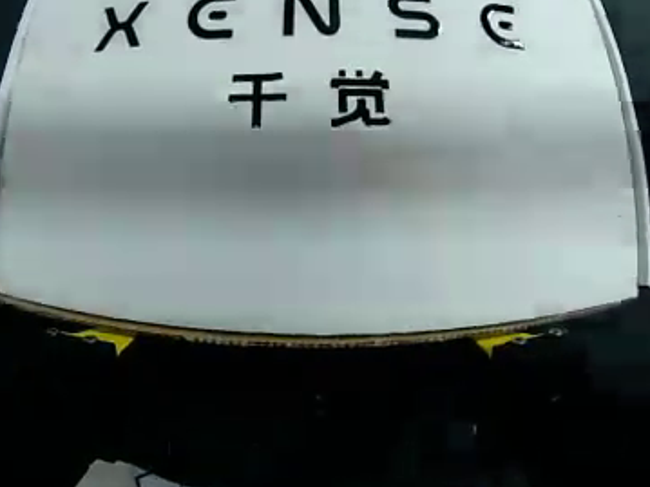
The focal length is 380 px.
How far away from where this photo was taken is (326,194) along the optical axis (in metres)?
0.082

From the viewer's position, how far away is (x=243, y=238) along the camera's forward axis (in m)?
0.082

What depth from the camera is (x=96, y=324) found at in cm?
8.2

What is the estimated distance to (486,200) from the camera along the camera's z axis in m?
0.083

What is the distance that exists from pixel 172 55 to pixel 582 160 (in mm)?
110

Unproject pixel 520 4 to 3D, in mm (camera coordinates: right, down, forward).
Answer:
(58, -65, 83)

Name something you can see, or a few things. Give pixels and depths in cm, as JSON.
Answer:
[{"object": "box", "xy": [321, 190], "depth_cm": 8.2}]

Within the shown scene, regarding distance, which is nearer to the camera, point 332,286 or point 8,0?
point 332,286

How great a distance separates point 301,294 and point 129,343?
4.2 cm

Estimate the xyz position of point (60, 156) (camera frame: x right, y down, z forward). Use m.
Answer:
(-0.068, -0.020, 0.080)

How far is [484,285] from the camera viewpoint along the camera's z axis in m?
0.084

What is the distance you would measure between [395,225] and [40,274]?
9.1cm

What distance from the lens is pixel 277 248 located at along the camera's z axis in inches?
3.24

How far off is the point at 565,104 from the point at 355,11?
0.203 ft

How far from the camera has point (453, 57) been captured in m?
0.082

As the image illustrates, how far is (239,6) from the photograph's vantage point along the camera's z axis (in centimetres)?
8.0

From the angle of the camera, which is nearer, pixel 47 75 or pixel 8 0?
pixel 47 75
